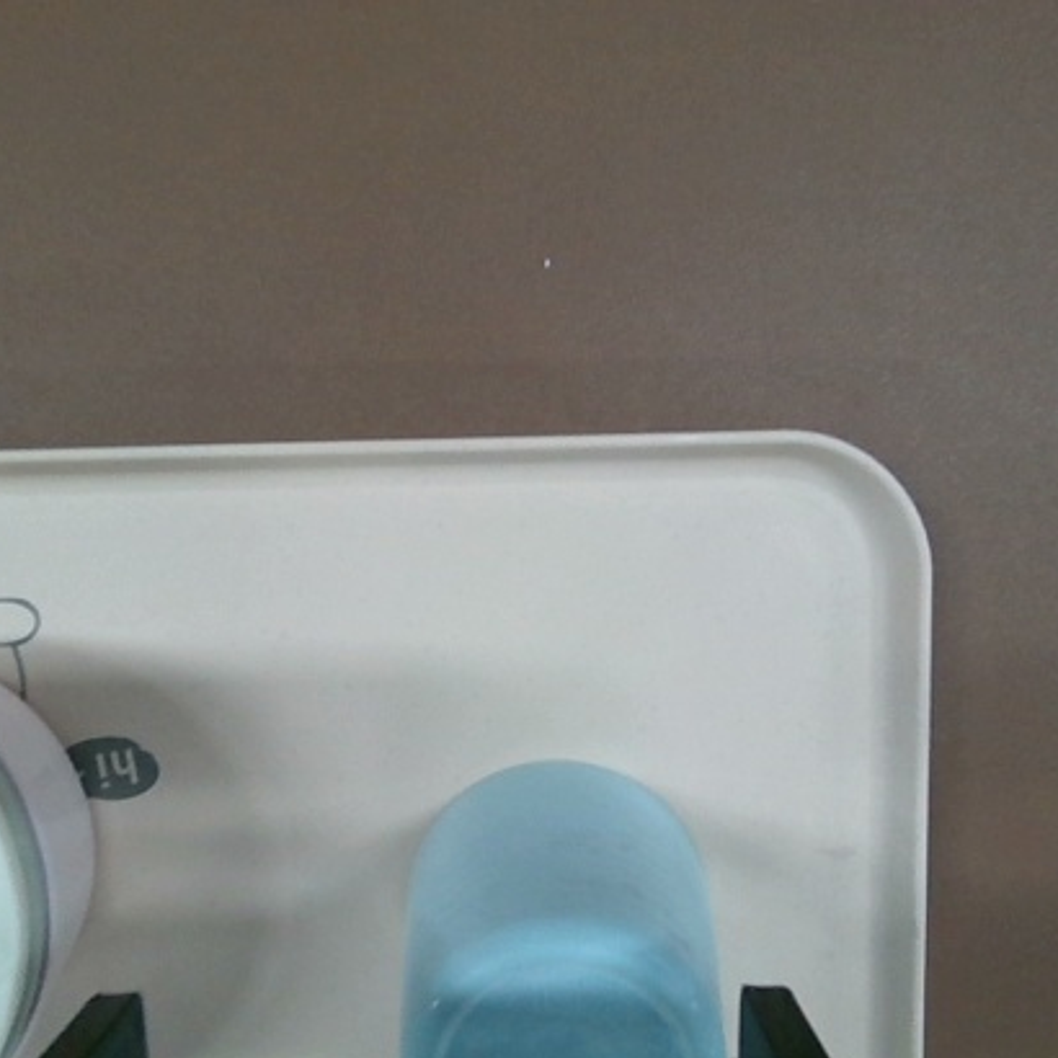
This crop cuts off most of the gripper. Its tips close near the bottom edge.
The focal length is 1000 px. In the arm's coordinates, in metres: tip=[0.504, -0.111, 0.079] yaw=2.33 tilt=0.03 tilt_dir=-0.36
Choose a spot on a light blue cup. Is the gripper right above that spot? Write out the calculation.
Light blue cup: at (563, 1051)
Where the gripper would land: (448, 1008)
Offset right in the picture: about 0.018 m
Offset up in the picture: about -0.002 m
Picture right, in the arm's axes = (cos(yaw), sin(yaw)) = (cos(2.33), sin(2.33)) = (-0.688, 0.725)
Picture up, in the arm's axes = (-sin(yaw), cos(yaw)) = (-0.725, -0.688)
Move = offset right * picture right + offset up * picture up = 0.018 * (-0.688, 0.725) + (-0.002) * (-0.725, -0.688) = (-0.011, 0.014) m
Goal = tip + move = (0.504, -0.111) + (-0.011, 0.014) = (0.493, -0.097) m
Distance to move = sqrt((-0.011)^2 + 0.014^2) = 0.018 m
Lined up (within 0.02 m)? 0.018 < 0.02, so yes
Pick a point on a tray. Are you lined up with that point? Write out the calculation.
Tray: at (282, 646)
Where the gripper would land: (448, 1008)
Offset right in the picture: about -0.048 m
Offset up in the picture: about 0.050 m
Picture right, in the arm's axes = (cos(yaw), sin(yaw)) = (cos(2.33), sin(2.33)) = (-0.688, 0.725)
Picture up, in the arm's axes = (-sin(yaw), cos(yaw)) = (-0.725, -0.688)
Move = offset right * picture right + offset up * picture up = -0.048 * (-0.688, 0.725) + 0.050 * (-0.725, -0.688) = (-0.003, -0.069) m
Goal = tip + move = (0.504, -0.111) + (-0.003, -0.069) = (0.501, -0.180) m
Distance to move = sqrt((-0.003)^2 + (-0.069)^2) = 0.069 m
Lined up (within 0.02 m)? 0.069 >= 0.02, so no
